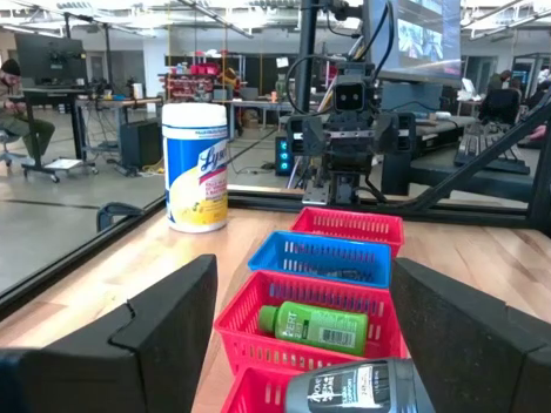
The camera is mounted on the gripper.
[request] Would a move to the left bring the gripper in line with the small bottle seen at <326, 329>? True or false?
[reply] False
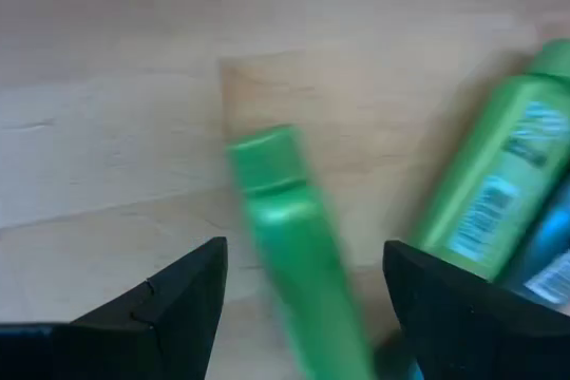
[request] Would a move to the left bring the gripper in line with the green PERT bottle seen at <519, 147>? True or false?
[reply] False
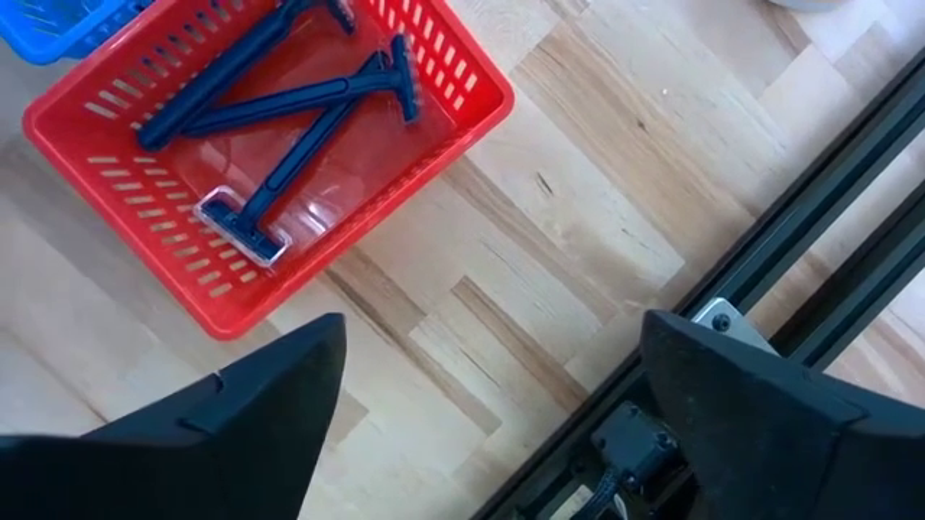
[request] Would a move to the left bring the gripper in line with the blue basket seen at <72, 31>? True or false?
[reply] True
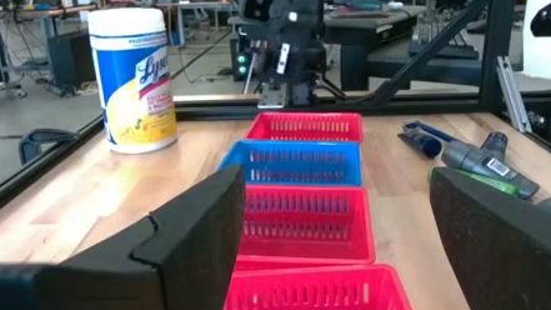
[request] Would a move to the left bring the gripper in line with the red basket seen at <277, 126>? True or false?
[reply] True
